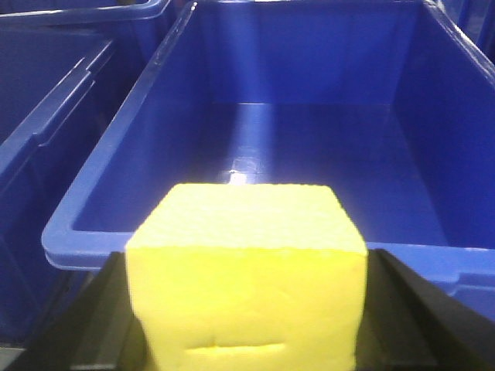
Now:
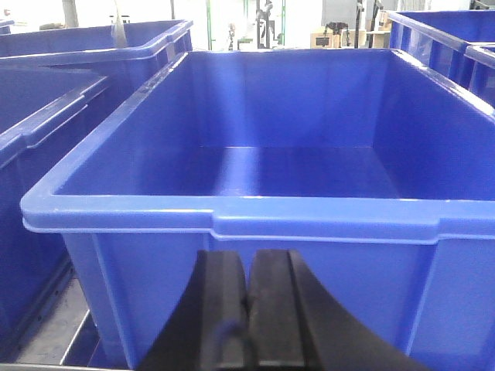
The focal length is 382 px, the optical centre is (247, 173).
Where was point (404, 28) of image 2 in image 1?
out of view
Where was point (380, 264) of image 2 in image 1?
hidden
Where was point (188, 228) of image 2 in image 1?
hidden
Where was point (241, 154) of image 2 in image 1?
[254, 113]
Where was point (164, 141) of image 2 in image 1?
[176, 116]
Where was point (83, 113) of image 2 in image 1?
[91, 90]
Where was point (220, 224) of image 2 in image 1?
hidden
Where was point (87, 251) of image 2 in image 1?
hidden
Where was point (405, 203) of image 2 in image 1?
[425, 251]
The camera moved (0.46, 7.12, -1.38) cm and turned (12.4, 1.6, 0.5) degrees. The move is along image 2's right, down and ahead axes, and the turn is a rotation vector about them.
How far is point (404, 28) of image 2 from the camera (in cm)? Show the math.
Same point in image 1: out of view, so can't triangulate
Depth by eye: about 92.3 cm
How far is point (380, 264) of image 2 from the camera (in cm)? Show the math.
Same point in image 1: hidden, so can't triangulate
Depth by eye: about 22.3 cm
